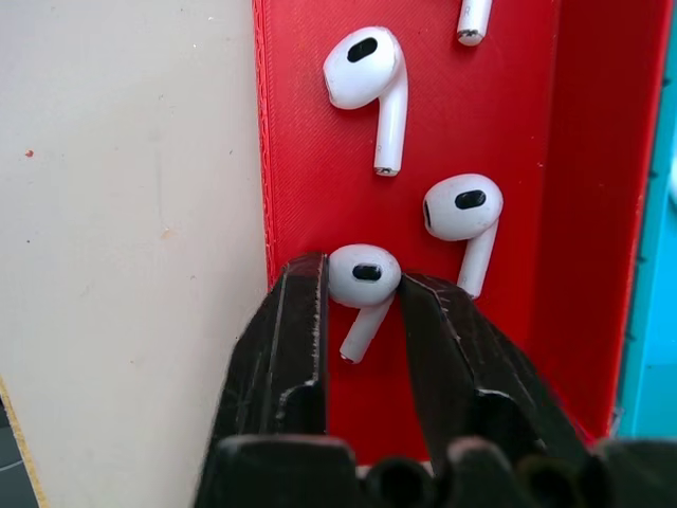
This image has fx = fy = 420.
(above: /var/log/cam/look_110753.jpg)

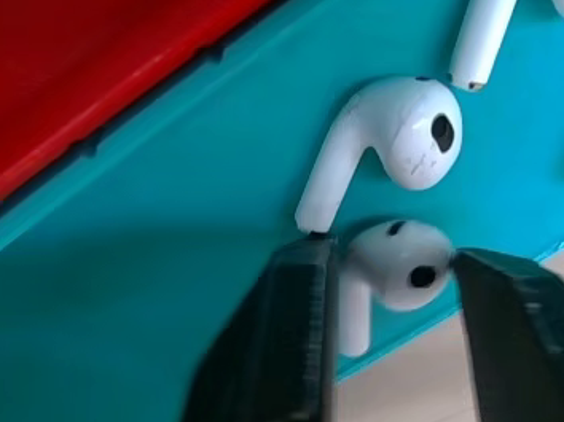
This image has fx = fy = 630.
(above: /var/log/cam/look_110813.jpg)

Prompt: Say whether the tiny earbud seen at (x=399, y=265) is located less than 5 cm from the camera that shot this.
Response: No

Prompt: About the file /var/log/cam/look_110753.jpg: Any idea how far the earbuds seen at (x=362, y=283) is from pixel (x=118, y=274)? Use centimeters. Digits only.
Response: 6.3

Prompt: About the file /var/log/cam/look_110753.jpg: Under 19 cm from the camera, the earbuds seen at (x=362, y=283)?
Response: Yes

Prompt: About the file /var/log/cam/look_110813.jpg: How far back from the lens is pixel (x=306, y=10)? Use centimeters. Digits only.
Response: 7.0

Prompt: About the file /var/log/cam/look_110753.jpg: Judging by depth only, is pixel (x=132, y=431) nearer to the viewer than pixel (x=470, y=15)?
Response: No

